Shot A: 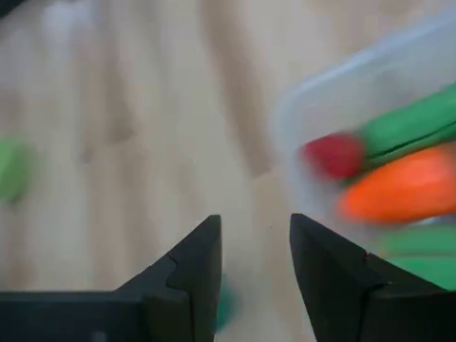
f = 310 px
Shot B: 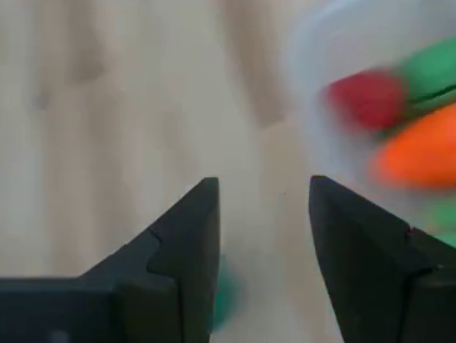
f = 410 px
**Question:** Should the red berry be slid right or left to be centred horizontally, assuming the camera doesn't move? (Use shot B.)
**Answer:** Left.

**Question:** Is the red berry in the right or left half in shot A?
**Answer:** Right.

